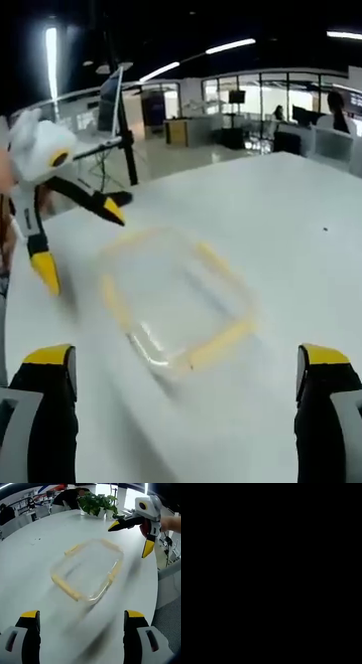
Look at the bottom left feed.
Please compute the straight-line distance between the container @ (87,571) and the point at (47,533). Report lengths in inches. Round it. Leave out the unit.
14
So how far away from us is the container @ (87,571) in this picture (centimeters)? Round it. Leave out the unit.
24
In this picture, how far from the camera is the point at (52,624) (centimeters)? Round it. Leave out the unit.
14
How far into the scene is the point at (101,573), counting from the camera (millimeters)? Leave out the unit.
241
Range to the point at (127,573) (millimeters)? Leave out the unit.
254
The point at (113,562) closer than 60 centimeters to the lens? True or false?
True
